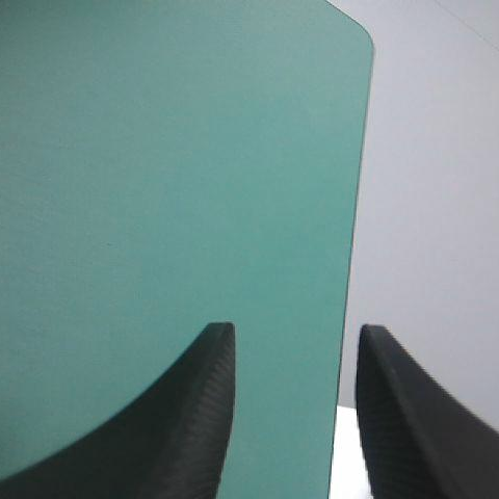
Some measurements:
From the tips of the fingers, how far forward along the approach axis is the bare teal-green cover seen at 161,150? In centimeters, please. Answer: 34.6 centimeters
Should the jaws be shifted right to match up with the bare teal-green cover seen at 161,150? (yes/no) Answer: no
